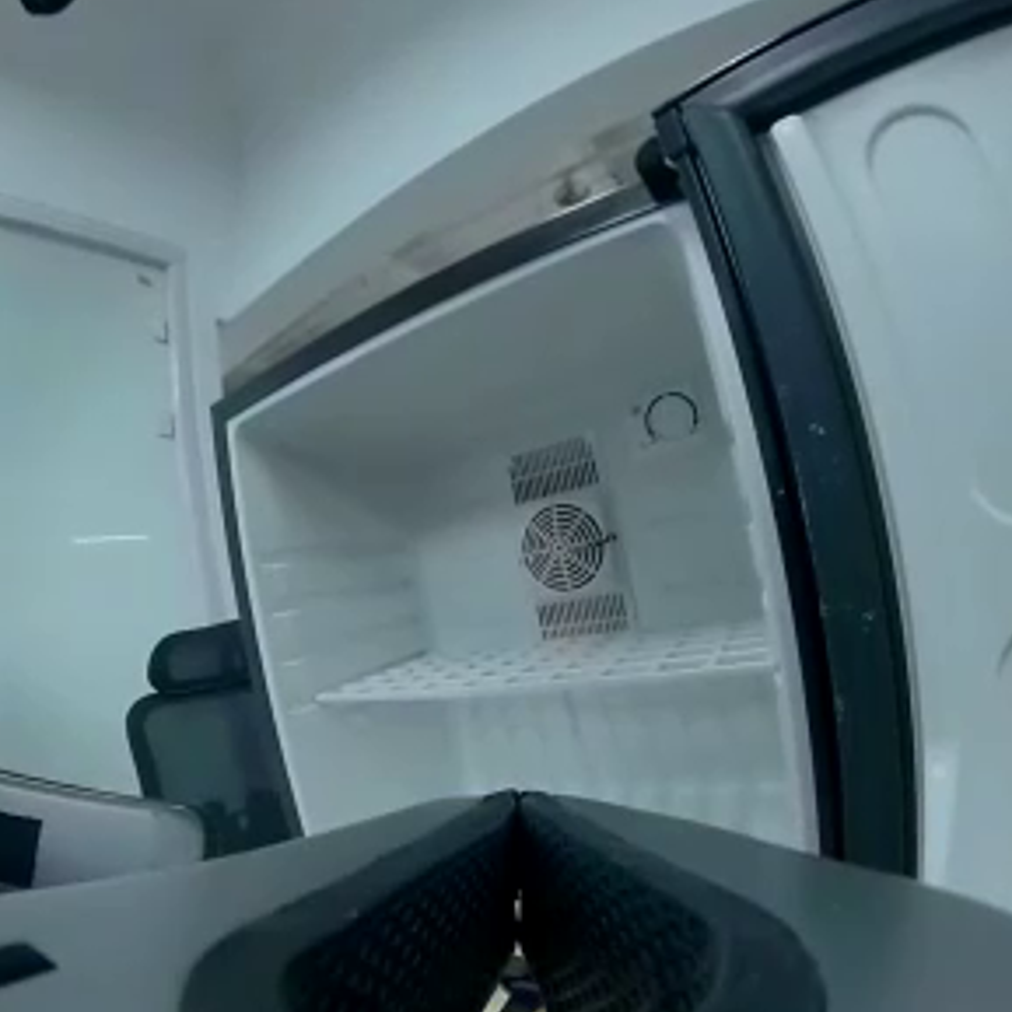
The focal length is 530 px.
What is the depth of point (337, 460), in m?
0.491
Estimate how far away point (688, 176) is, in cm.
19.0
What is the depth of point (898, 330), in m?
0.143
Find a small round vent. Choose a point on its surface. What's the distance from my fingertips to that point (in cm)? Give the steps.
Where the fingertips would meet: at (493, 789), depth ≈ 10.7 cm
Small round vent: at (569, 544), depth ≈ 48.4 cm
Forward = object depth − fingertip depth = 48.4 − 10.7 = 37.7 cm
Right of the fingertips ≈ 4.6 cm
Down from the fingertips ≈ -4.9 cm
Total distance = √(forward² + right² + down²) = √(37.7² + 4.6² + (-4.9)²) = 38.3 cm
